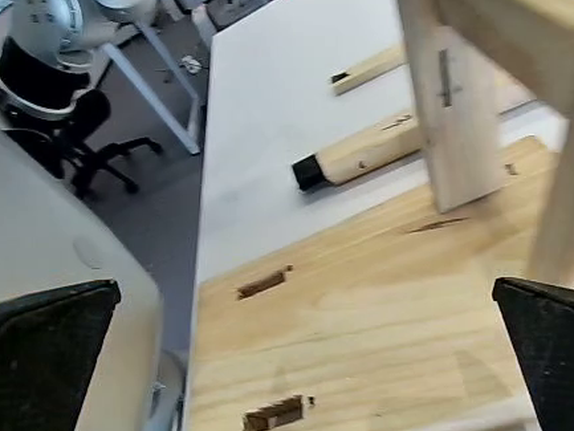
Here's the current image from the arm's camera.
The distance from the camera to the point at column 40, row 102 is 370 millimetres.
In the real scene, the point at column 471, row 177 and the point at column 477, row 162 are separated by 8 millimetres, point to point.
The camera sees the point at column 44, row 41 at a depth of 344 millimetres.
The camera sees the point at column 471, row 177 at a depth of 221 millimetres.
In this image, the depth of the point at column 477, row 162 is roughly 217 millimetres.
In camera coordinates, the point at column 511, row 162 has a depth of 238 millimetres.
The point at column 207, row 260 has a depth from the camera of 343 millimetres.
